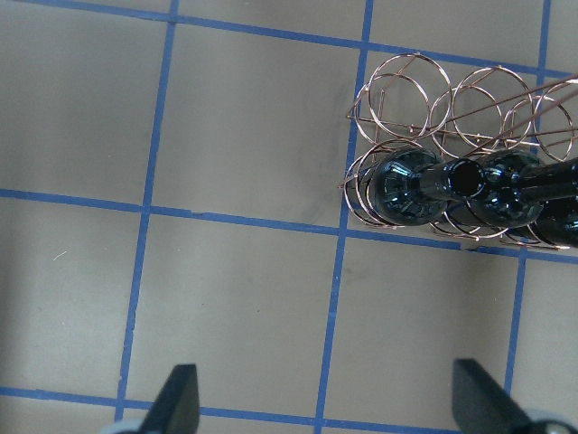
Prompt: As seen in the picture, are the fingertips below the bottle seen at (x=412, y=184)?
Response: Yes.

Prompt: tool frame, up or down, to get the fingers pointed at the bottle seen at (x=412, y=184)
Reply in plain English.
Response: In the end effector's frame, the vertical direction toward the bottle seen at (x=412, y=184) is up.

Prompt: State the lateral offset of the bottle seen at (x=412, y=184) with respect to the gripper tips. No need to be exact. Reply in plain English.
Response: The arm's lateral step to align the jaws with the bottle seen at (x=412, y=184) is 9 cm right.

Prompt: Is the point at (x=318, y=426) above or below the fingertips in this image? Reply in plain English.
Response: The point at (x=318, y=426) appears below the fingertips in the image.

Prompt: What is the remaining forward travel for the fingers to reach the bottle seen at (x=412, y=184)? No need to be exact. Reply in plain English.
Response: The approach depth from the fingertips to the bottle seen at (x=412, y=184) is about 19 cm.

